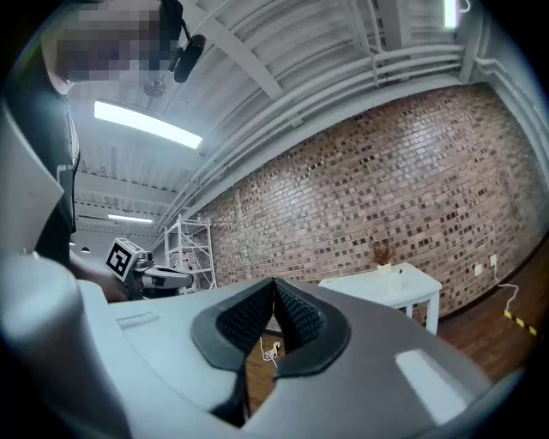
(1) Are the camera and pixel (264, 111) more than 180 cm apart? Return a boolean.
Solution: False
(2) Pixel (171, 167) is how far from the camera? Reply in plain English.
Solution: The scene depth at pixel (171, 167) is 202 cm.
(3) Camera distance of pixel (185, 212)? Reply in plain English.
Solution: The z-distance from the camera to pixel (185, 212) is 329 cm.
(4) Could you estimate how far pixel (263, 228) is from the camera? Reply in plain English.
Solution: Measured from the camera, pixel (263, 228) is 165 cm away.
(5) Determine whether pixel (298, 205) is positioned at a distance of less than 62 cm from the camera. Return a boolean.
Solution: False
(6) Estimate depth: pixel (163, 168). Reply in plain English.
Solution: The scene depth at pixel (163, 168) is 196 cm.
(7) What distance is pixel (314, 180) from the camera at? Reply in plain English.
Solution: The camera sees pixel (314, 180) at a depth of 135 cm.
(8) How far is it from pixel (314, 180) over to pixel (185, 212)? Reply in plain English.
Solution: Taking depth into account, pixel (314, 180) and pixel (185, 212) are 360 cm apart.
